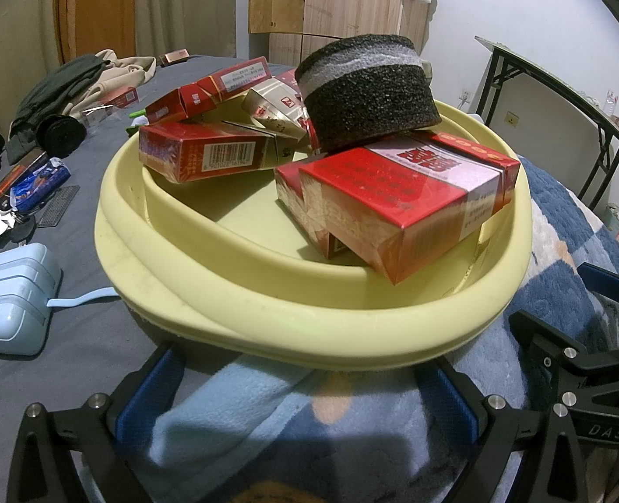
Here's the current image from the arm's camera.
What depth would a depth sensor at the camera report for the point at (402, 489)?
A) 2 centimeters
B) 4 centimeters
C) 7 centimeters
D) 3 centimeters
C

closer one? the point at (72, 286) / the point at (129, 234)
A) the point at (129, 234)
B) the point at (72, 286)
A

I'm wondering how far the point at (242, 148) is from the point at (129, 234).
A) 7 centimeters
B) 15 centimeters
A

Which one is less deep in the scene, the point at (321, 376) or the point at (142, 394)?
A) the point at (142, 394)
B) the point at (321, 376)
A

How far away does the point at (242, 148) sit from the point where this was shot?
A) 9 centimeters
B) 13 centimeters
B

